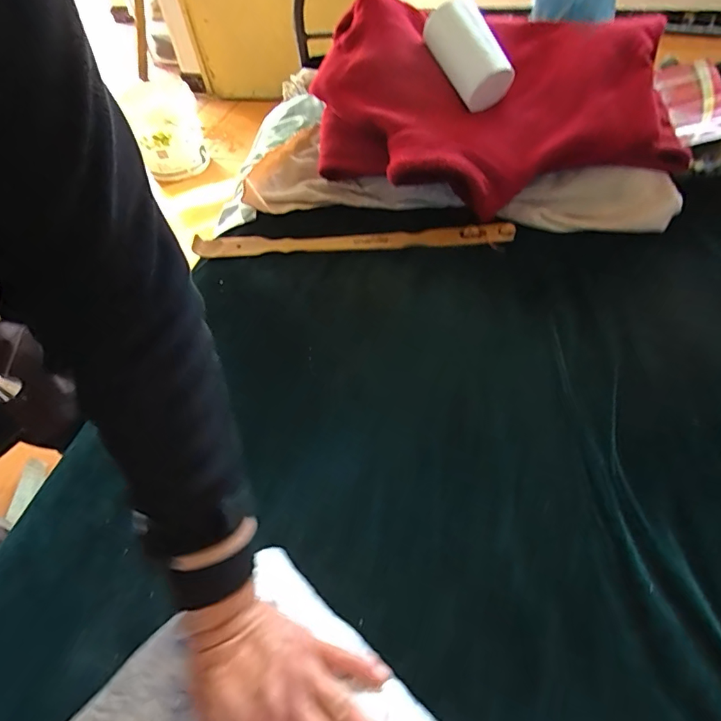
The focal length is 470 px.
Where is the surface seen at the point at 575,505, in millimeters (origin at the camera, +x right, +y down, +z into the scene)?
(214, 143, 475)

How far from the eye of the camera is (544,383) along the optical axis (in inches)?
21.75

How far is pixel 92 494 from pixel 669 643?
1.794 feet

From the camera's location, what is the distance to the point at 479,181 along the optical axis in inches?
26.56

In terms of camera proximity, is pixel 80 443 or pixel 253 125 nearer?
pixel 80 443

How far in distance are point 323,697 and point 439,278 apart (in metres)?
0.496

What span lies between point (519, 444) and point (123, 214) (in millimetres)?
445

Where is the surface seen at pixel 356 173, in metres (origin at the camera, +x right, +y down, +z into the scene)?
(-0.007, -0.301, 0.742)

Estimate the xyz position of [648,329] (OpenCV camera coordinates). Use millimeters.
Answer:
(343, -38, 558)

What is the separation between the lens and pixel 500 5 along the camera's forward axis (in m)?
0.829

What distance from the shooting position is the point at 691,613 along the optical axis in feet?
1.316

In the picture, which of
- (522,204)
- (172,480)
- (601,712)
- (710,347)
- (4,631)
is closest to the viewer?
(172,480)

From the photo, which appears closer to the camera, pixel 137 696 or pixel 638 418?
pixel 137 696

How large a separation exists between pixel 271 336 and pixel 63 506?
0.289m

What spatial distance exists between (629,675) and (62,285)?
486 mm

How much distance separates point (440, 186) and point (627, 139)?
0.264m

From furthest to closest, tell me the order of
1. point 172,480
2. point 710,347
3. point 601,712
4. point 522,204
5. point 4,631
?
1. point 522,204
2. point 710,347
3. point 4,631
4. point 601,712
5. point 172,480

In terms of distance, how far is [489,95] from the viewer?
2.346ft

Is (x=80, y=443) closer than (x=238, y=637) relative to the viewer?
No

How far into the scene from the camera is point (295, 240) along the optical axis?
2.316 feet

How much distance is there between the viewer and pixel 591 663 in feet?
1.307

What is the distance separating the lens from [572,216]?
2.247 ft

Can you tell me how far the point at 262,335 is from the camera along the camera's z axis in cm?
61.5
